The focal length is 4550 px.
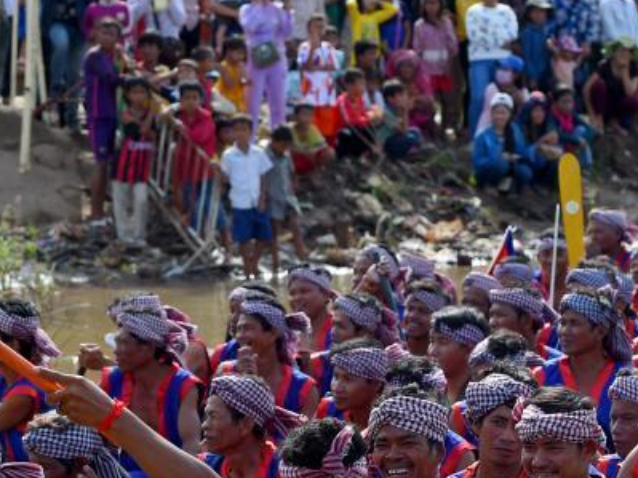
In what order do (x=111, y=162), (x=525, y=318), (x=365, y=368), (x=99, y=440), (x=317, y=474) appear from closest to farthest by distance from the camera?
(x=317, y=474)
(x=99, y=440)
(x=365, y=368)
(x=525, y=318)
(x=111, y=162)

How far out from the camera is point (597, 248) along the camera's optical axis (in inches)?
1026

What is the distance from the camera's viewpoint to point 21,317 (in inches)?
708

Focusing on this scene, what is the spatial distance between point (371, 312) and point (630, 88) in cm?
1962

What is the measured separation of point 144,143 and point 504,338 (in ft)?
50.1

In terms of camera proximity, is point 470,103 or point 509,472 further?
point 470,103

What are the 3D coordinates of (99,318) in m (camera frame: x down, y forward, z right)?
(0.54, 30.91, -1.49)

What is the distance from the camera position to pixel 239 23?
115ft

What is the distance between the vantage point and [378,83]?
121 feet

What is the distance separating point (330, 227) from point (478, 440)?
2047 centimetres

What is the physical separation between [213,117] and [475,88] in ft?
14.1

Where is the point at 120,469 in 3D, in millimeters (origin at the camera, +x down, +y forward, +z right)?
(700, 13832, -603)

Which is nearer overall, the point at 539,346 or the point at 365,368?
the point at 365,368

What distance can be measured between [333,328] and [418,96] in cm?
1726

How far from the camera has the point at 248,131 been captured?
32577mm

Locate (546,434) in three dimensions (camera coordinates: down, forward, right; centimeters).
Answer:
(55, 1286, 64)

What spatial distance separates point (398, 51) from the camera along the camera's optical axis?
120 feet

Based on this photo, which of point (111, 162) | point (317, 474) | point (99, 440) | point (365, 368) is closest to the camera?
point (317, 474)

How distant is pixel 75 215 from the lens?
34.6 meters

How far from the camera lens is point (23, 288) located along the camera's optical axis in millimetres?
29272

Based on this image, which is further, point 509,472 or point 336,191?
point 336,191

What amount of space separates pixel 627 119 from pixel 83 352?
85.5 feet

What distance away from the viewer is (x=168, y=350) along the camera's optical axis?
59.5 feet
